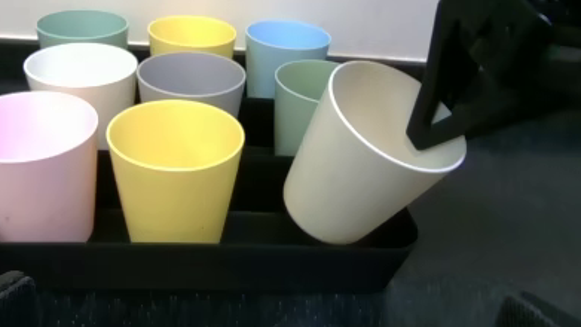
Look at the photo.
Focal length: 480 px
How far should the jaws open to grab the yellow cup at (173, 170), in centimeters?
Roughly 7.0 cm.

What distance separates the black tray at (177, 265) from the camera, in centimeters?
Roughly 28.5 cm.

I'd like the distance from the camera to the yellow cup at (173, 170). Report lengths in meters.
Roughly 0.255 m.

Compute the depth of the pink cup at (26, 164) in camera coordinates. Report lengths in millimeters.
Roughly 248 mm.

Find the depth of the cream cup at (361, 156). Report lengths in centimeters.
Roughly 23.8 cm.

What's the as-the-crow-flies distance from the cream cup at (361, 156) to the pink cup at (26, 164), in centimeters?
Roughly 17.1 cm.

